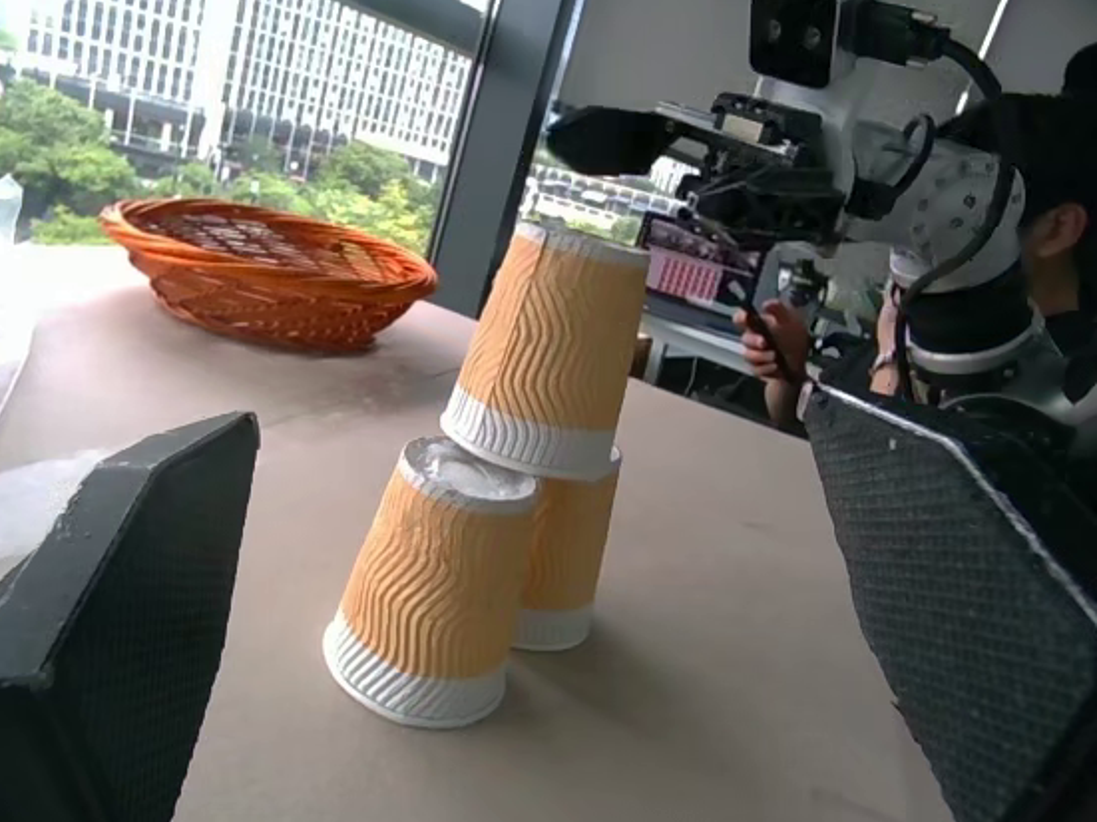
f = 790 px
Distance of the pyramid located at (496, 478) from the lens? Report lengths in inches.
11.4
